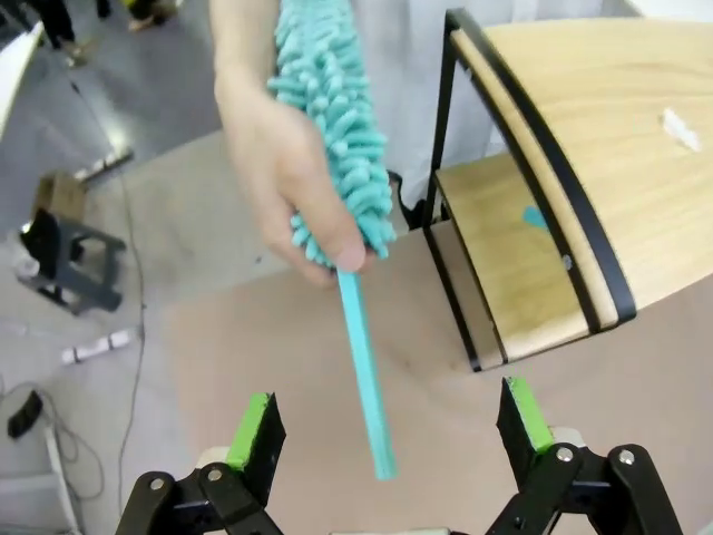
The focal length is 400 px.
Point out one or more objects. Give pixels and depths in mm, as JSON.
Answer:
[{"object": "teal fluffy duster", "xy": [334, 100], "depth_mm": 190}]

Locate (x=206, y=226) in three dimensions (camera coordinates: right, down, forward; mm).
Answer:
(-656, -200, 1623)

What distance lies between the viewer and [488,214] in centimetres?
37.5

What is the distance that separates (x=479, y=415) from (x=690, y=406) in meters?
0.342

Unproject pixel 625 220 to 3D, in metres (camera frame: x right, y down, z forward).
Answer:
(0.135, -0.027, 0.175)

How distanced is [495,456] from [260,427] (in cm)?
43.3

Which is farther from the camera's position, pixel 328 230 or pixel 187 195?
pixel 187 195

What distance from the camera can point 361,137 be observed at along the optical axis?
0.192 m

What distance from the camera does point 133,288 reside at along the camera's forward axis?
156.3cm

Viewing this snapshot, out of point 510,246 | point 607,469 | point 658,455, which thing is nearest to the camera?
point 607,469

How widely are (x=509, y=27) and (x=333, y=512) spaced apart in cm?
53.7

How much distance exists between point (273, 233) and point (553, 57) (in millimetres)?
203

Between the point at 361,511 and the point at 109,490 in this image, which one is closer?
the point at 361,511

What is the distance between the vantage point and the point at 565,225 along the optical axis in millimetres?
178

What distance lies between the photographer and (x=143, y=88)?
193.6 centimetres

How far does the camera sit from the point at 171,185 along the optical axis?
67.39 inches

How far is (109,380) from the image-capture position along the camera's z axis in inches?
56.46

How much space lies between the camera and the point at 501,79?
0.674ft
